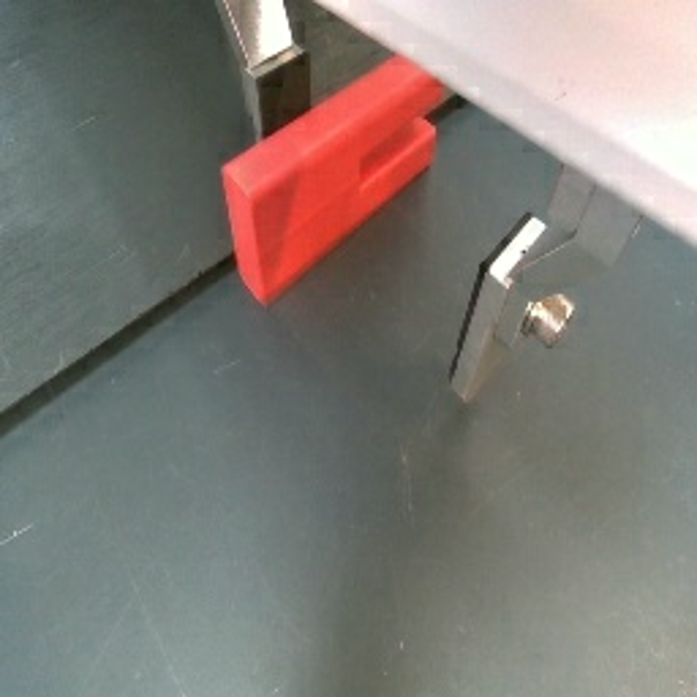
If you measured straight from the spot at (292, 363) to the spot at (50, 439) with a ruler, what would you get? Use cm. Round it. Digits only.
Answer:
8
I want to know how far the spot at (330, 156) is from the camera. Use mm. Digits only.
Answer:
149
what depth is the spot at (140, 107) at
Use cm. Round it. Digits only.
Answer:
15
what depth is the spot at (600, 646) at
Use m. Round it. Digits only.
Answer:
0.11
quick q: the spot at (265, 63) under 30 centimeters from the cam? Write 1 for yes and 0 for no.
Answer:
1
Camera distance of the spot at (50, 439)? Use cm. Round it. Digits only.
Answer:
14
